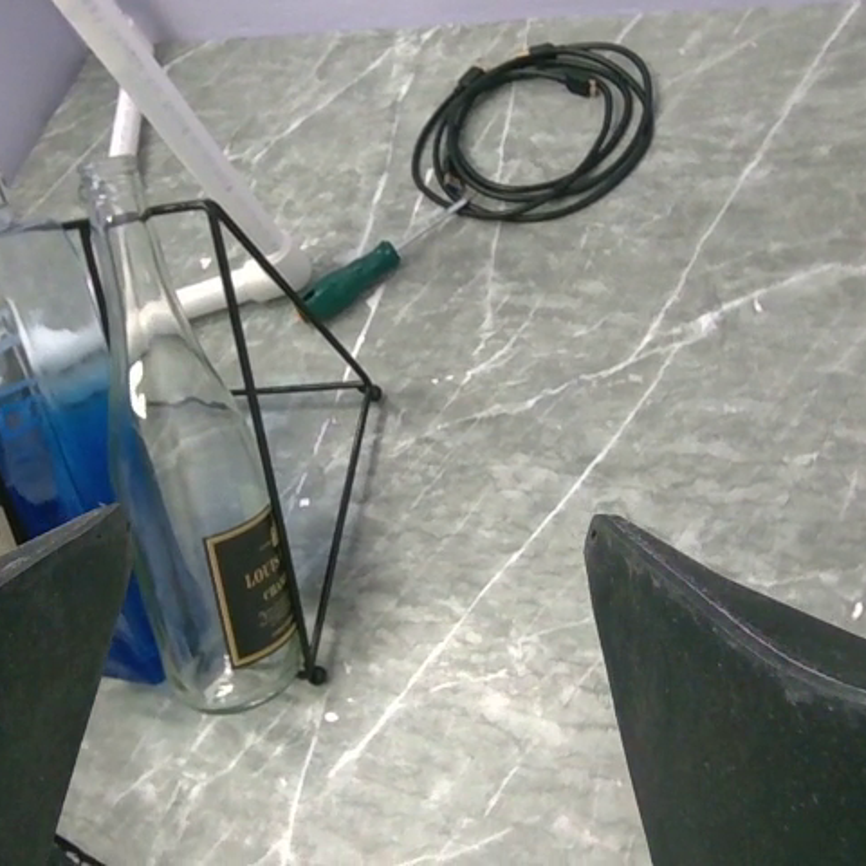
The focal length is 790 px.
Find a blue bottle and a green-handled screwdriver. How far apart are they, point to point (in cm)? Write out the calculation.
Blue bottle: pixel (6, 278), depth ≈ 39.8 cm
Green-handled screwdriver: pixel (334, 289), depth ≈ 58.1 cm
Gap in the image plane ≈ 15.9 cm
Depth gap = 58.1 - 39.8 = 18.3 cm
Total distance = sqrt(gap in the image plane^2 + depth gap^2) = sqrt(15.9^2 + 18.3^2) = 24.2 cm
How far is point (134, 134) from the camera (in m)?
0.769
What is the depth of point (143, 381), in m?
0.392
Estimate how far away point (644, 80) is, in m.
0.571
